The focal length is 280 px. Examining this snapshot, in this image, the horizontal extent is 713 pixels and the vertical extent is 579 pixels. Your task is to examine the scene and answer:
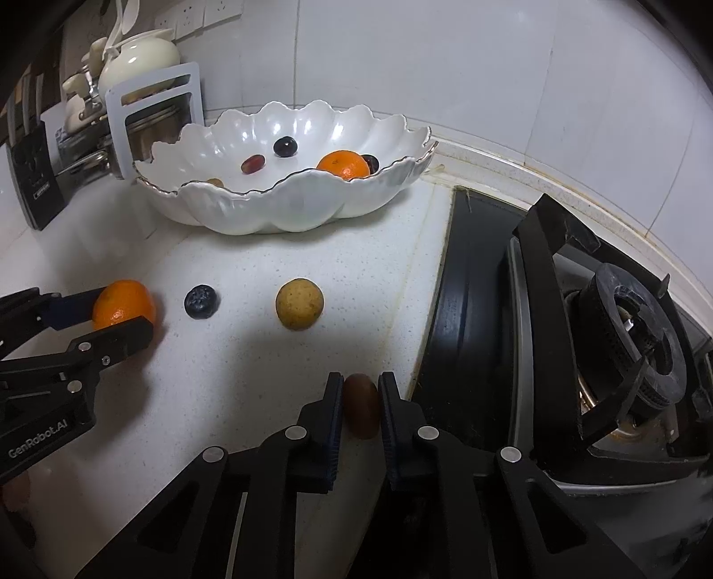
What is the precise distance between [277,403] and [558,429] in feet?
0.413

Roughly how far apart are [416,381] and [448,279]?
83 millimetres

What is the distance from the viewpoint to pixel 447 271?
19.0 cm

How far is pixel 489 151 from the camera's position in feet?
0.960

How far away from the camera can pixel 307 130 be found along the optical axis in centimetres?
30.3

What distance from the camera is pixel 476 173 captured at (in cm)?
31.1

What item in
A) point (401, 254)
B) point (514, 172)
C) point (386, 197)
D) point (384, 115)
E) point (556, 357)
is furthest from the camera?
point (384, 115)

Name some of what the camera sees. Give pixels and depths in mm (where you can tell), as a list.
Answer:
- black gas stove (602,334)
- red grape (253,164): 256 mm
- dark grape (284,146): 284 mm
- large orange (123,303): 111 mm
- dark wrinkled fruit (202,302): 143 mm
- black block (36,178)

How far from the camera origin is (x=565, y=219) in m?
0.159

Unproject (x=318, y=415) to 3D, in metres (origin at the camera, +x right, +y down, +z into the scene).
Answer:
(-0.014, 0.036, 0.086)

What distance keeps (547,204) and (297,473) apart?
0.229 m

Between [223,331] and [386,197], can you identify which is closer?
[223,331]

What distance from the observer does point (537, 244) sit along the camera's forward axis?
0.154 meters

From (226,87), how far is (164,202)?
37.3cm

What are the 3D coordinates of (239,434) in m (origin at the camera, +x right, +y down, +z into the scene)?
(-0.056, 0.060, 0.110)

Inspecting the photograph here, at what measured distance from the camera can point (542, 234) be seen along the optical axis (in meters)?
0.151

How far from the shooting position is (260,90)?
1.042 ft
